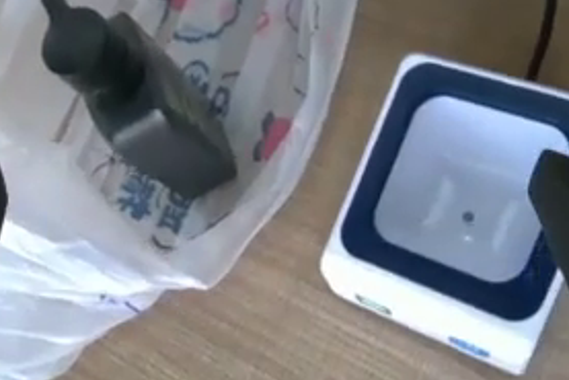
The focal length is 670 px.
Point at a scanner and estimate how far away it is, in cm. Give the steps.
Pixel: (481, 206)
Endpoints: (415, 329), (522, 80)
Span in pixels = sqrt((522 - 415)**2 + (329 - 80)**2) = 271 px
Actual span ~ 11.7 cm
Distance from the camera = focal length * actual span / span in pixels = 670 * 11.7 / 271 = 28.9 cm
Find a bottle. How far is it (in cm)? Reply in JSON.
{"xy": [140, 105], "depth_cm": 30.3}
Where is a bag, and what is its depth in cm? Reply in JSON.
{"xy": [27, 257], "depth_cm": 31.3}
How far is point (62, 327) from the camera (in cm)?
35.5
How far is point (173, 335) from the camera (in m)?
0.378
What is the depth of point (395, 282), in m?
0.285
